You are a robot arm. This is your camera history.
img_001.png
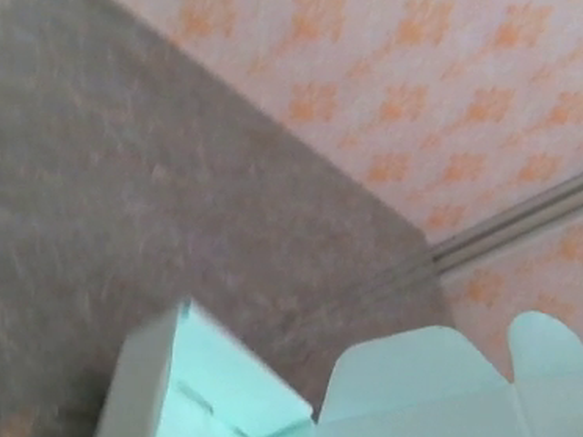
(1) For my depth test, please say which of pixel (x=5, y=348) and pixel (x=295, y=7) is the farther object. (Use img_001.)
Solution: pixel (x=295, y=7)
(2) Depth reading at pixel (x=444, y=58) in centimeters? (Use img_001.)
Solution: 59.0
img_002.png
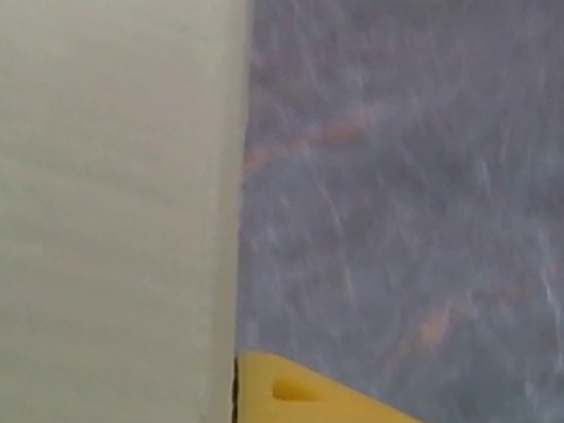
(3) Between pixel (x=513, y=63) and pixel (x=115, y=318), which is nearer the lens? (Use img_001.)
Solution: pixel (x=115, y=318)
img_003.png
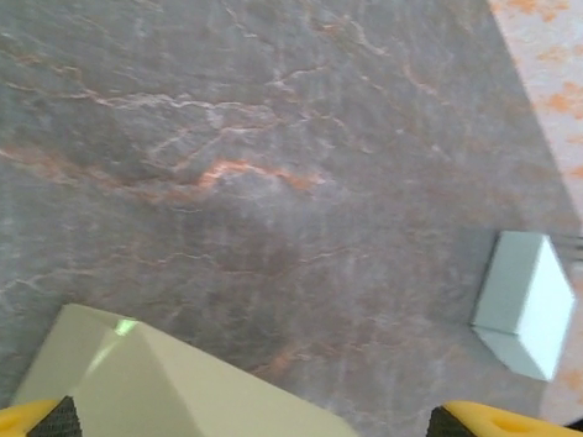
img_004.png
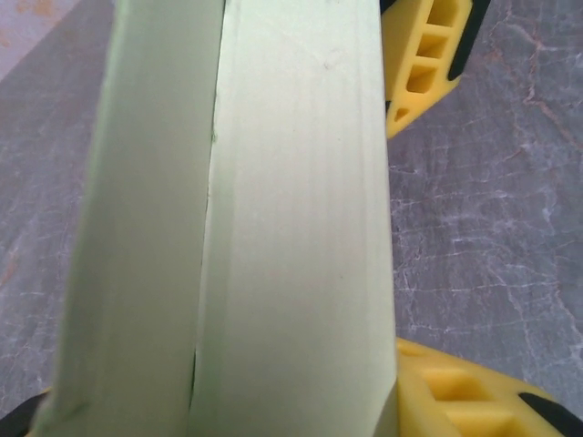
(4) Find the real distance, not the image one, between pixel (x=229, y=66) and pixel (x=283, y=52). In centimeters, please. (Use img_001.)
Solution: 4.9
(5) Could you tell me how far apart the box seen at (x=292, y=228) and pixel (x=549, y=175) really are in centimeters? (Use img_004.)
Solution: 18.1
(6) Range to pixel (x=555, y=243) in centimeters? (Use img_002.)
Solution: 36.8
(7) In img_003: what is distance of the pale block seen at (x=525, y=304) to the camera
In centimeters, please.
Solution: 45.0
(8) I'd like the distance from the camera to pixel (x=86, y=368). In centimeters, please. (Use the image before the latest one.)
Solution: 13.6
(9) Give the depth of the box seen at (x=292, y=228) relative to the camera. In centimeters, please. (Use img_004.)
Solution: 7.0
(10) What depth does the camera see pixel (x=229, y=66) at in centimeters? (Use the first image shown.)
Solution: 55.3
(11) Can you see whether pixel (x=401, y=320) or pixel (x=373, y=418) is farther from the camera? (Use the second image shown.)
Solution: pixel (x=401, y=320)
